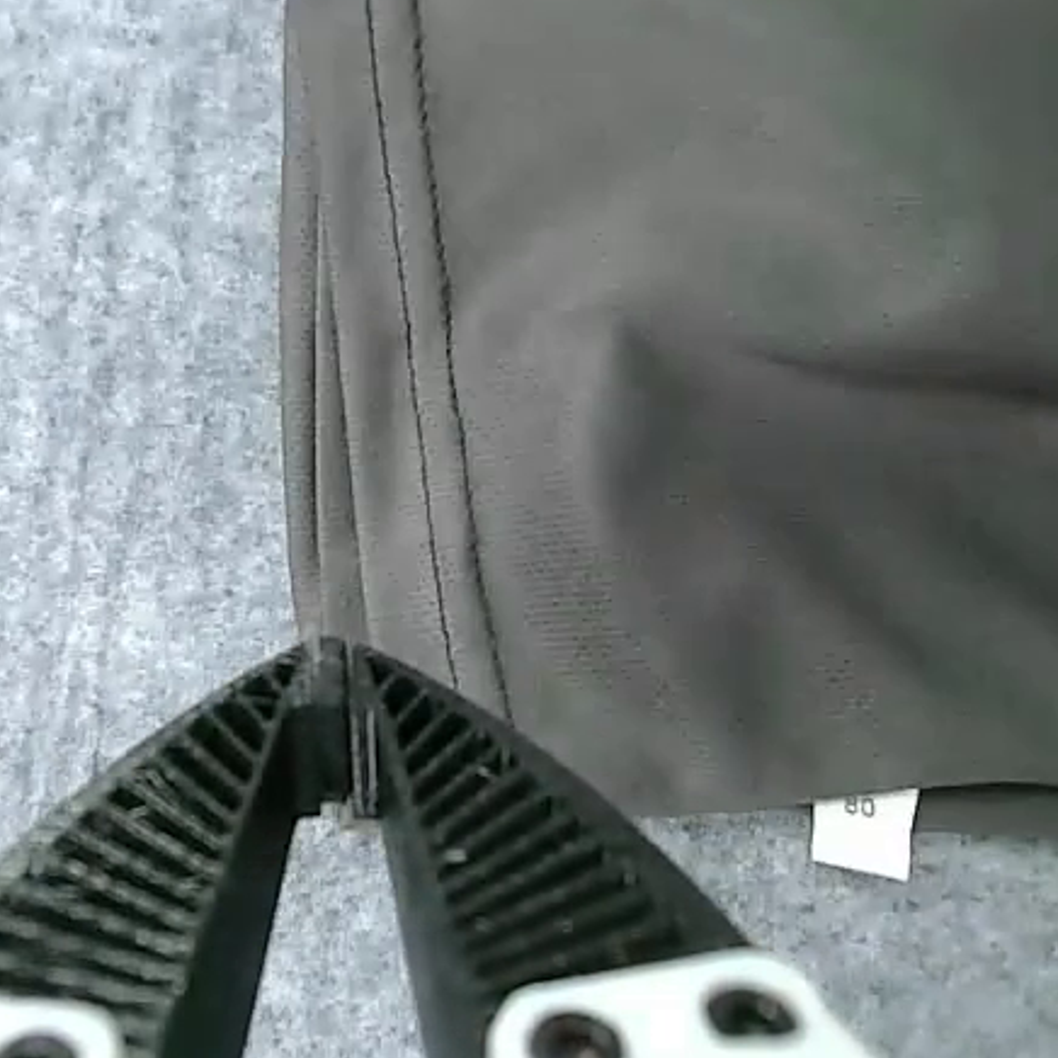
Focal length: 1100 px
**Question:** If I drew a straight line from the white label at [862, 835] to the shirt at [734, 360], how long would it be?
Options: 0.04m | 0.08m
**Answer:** 0.08m

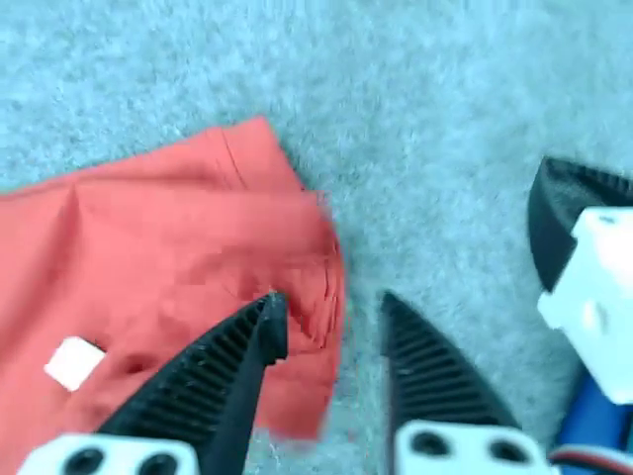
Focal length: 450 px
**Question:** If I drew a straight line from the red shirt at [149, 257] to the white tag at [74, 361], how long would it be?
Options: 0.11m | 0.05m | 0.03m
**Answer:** 0.05m

